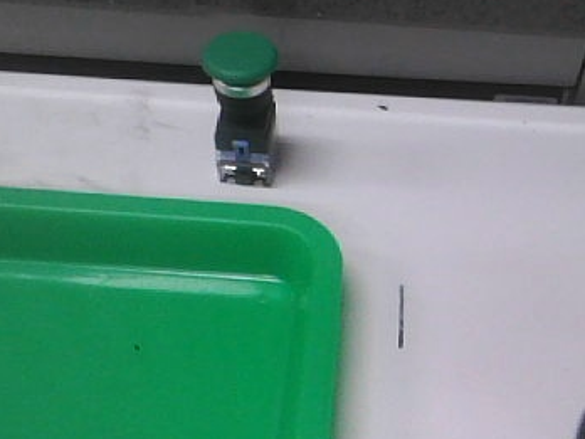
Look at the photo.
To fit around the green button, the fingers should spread 4 centimetres.
